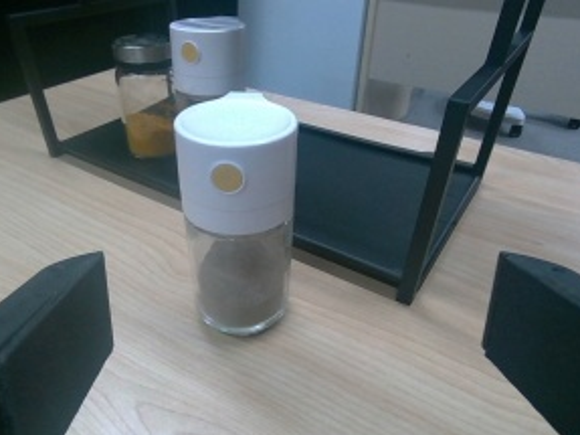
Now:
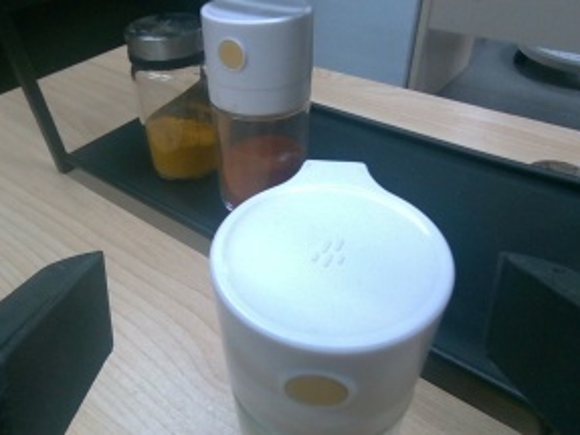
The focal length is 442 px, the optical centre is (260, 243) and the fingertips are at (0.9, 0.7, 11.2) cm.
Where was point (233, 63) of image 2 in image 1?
[191, 58]
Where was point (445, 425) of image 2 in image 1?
[334, 293]
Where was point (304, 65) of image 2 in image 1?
[240, 62]
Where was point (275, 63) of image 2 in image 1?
[219, 59]
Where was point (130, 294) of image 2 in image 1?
[111, 229]
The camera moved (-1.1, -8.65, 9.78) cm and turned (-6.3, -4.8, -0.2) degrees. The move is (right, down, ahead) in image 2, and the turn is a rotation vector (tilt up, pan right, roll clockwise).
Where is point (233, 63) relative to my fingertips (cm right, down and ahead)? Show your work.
Match in image 1: (191, 58)
Lens distortion: small
With the camera's turn undone = (191, 58) rotated by (6.3, 4.8, 0.2) degrees = (227, 0)
Shift in y = 0 - 63 = -63 px
Pixels from centre = 0 - 243 = -243 px
Depth = (focal length * move down - pixels from centre * move ahead) / shift = (442 * (-8.65) - (-243) * 9.78) / (-63) = (-3823.3 - (-2376.54)) / (-63) = -1446.76 / (-63) = 23.0 cm
Right of the camera = (x - centre x) * depth / focal length = (233 - 260) * 23.0 / 442 = -1.4 cm
Down from the camera = (y - centre y) * depth / focal length = (63 - 243) * 23.0 / 442 = -9.4 cm
Offset = (right, down, depth) - fingertips = (-1.4, -9.4, 23.0) - (0.9, 0.7, 11.2) = (-2.3, -10.1, 11.8) cm
Is that point where the fingertips would close? no
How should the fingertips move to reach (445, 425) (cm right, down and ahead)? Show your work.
Match in image 1: (334, 293)
Lens distortion: small
With the camera's turn undone = (334, 293) rotated by (6.3, 4.8, 0.2) degrees = (372, 245)
Shift in y = 245 - 425 = -180 px
Pixels from centre = 245 - 243 = 2 px
Depth = (focal length * move down - pixels from centre * move ahead) / shift = (442 * (-8.65) - 2 * 9.78) / (-180) = (-3823.3 - 19.56) / (-180) = -3842.86 / (-180) = 21.3 cm
Right of the camera: about 9.0 cm
Down from the camera: about 8.9 cm
Offset = (right, down, depth) - fingertips = (9.0, 8.9, 21.3) - (0.9, 0.7, 11.2) = (8.1, 8.2, 10.1) cm
Is that point where the fingertips would close? no
